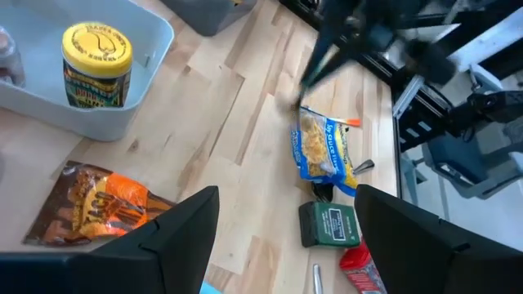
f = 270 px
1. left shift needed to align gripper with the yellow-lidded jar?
Yes.
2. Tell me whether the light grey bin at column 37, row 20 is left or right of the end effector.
From what I can see, left.
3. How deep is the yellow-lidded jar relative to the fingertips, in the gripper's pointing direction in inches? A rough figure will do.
About 5 inches.
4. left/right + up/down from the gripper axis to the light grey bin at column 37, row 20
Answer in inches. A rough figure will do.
Go 11 inches to the left and 4 inches up.
